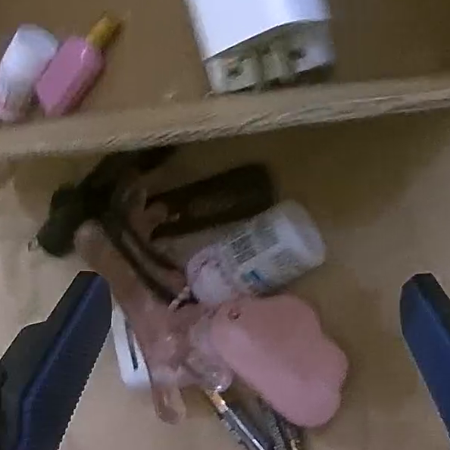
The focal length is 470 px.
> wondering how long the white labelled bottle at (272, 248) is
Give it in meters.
0.056
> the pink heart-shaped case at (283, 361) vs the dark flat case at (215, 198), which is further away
dark flat case
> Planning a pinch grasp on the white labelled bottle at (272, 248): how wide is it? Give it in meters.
0.026
